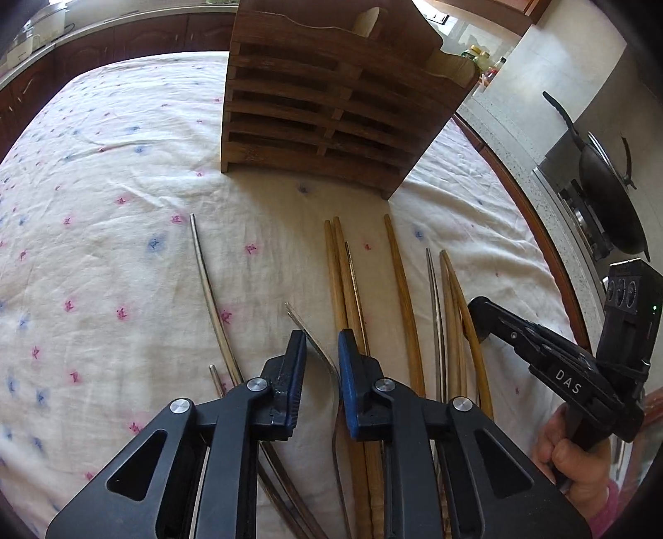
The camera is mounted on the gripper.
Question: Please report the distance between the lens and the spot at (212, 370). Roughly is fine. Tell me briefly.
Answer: Roughly 11 cm.

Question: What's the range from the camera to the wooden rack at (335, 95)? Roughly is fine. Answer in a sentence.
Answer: It's about 13 cm away.

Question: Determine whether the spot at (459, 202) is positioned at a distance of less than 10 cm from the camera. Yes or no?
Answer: no

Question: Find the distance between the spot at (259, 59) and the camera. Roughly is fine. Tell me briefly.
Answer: Around 10 cm.

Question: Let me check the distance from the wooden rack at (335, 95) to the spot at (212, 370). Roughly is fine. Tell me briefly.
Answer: roughly 16 cm

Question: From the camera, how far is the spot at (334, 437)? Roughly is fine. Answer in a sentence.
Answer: It's 11 cm away.

